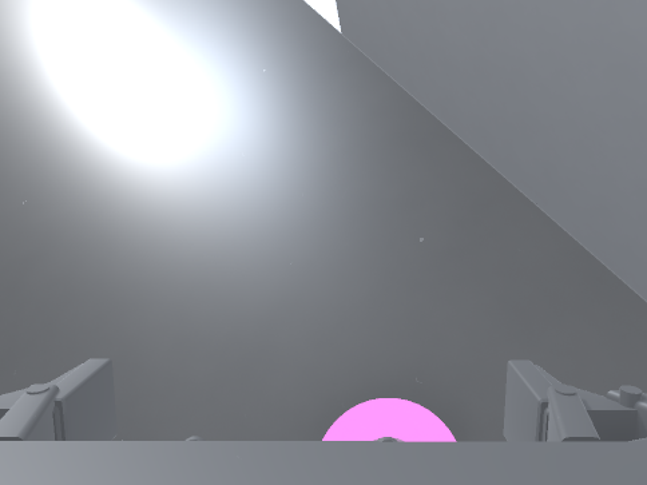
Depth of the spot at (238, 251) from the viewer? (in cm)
~32.5 centimetres
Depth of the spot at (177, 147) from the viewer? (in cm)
~38.1 centimetres
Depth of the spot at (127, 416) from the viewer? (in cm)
~28.3 centimetres
